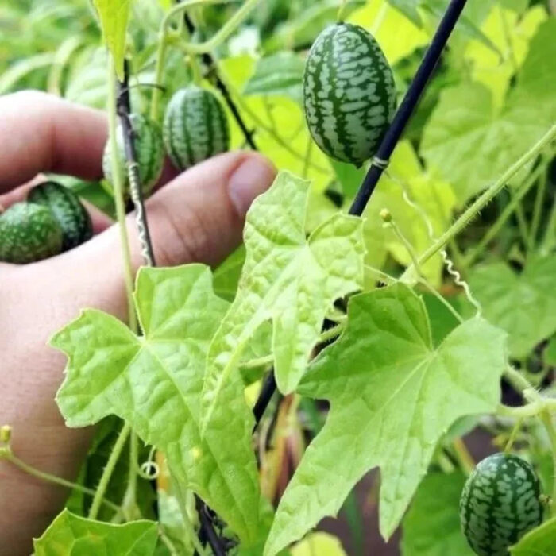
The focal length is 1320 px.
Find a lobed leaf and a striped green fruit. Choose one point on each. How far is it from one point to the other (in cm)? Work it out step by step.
Lobed leaf: pixel (164, 386), depth ≈ 30.0 cm
Striped green fruit: pixel (348, 93), depth ≈ 28.9 cm
Difference across the image ≈ 7.7 cm
Depth difference = 30.0 - 28.9 = 1.1 cm
Total distance = √(difference across the image² + depth difference²) = √(7.7² + 1.1²) = 7.8 cm
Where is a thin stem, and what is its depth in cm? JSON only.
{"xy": [120, 194], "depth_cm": 33.1}
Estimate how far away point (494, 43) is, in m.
0.48
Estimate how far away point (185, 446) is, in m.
0.29
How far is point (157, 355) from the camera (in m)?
0.30
